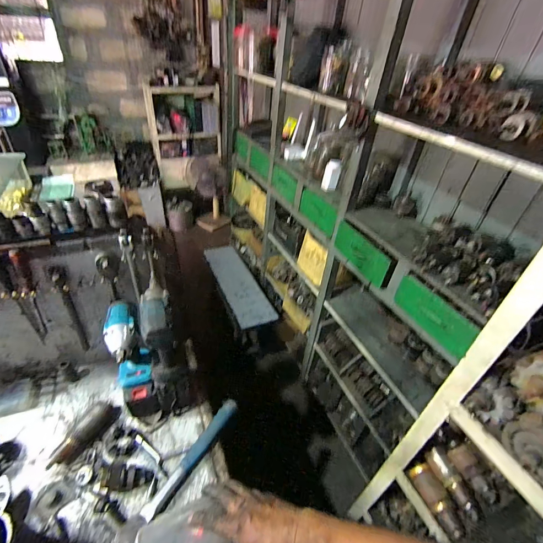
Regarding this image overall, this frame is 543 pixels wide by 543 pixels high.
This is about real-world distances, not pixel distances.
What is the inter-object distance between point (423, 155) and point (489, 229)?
0.340 meters

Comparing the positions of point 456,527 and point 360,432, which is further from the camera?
point 360,432

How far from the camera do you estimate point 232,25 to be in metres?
1.745

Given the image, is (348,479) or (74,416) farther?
(348,479)

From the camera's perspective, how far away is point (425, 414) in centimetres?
65.7

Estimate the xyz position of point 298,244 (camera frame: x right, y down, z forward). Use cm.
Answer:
(14.0, -14.1, 163.0)

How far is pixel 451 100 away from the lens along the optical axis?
858 mm

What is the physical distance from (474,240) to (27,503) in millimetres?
1223

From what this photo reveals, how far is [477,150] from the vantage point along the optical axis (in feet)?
2.302

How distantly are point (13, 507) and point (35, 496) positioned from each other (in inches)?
1.40

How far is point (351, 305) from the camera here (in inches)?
55.33

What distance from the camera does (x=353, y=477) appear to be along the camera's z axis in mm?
1439

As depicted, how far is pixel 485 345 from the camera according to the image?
51.4 centimetres

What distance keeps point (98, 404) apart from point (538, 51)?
1369 millimetres

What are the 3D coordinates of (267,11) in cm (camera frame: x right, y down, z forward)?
(-2.7, -148.3, 177.0)

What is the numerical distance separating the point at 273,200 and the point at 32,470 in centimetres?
150.1

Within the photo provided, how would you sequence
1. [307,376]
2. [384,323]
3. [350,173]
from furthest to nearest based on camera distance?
[307,376], [384,323], [350,173]

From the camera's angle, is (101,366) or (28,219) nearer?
(28,219)

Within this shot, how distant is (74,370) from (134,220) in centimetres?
46.5

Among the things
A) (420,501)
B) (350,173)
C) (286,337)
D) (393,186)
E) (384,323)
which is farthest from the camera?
(286,337)

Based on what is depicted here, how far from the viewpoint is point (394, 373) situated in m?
1.127

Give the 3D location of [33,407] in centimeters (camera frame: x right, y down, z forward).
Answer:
(-58.3, 33.2, 72.3)

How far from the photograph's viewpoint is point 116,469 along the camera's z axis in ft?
1.996
